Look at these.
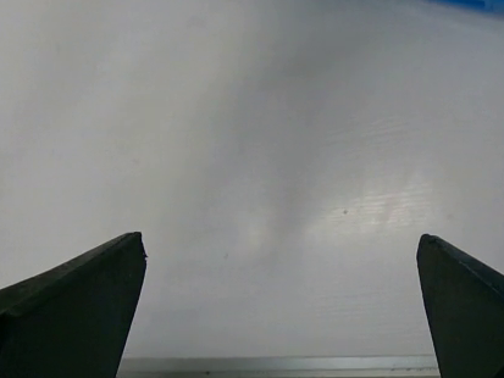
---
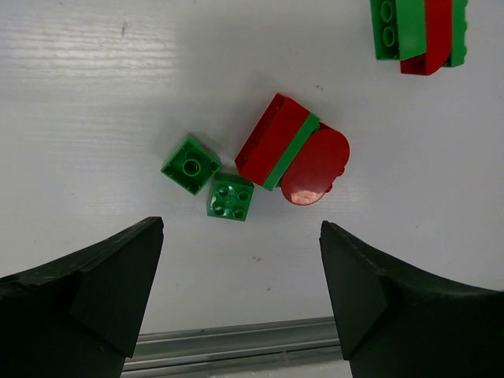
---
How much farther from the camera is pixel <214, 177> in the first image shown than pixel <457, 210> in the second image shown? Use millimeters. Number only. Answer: 236
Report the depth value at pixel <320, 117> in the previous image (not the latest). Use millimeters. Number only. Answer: 478
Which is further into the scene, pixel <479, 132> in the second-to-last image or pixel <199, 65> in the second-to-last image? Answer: pixel <199, 65> in the second-to-last image
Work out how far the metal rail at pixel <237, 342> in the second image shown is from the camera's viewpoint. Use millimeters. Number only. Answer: 339
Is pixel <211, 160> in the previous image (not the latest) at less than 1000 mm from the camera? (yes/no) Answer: Yes.
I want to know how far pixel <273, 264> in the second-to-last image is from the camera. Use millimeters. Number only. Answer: 499
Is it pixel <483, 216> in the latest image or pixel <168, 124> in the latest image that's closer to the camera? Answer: pixel <168, 124> in the latest image
